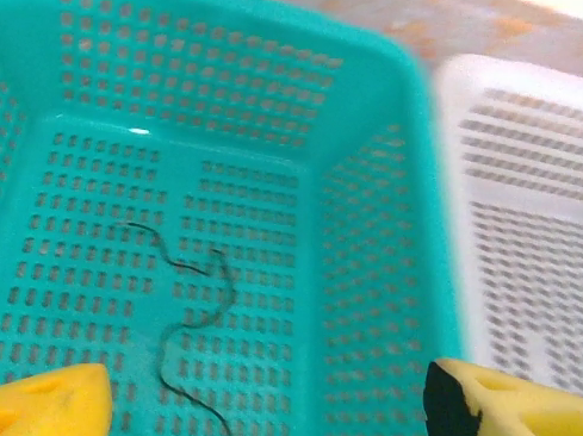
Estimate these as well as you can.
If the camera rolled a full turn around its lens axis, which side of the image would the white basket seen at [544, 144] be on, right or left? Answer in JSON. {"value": "right"}
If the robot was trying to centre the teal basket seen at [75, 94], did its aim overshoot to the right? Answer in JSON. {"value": "yes"}
